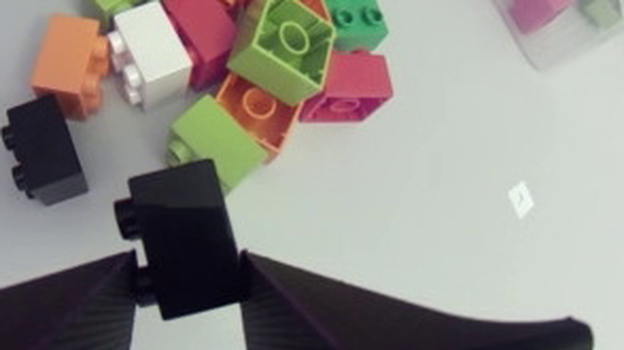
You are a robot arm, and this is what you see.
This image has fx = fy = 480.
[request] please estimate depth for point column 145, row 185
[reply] 9.3 cm
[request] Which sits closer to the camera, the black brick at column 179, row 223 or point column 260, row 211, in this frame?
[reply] the black brick at column 179, row 223
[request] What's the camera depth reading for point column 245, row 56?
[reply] 16.4 cm
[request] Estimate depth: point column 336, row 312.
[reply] 6.5 cm
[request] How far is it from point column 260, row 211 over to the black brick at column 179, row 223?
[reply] 10.4 cm
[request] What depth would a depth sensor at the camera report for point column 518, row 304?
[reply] 23.4 cm
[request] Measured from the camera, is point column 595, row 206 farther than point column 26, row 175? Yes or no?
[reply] yes
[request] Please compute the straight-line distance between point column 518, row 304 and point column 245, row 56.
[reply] 18.8 cm
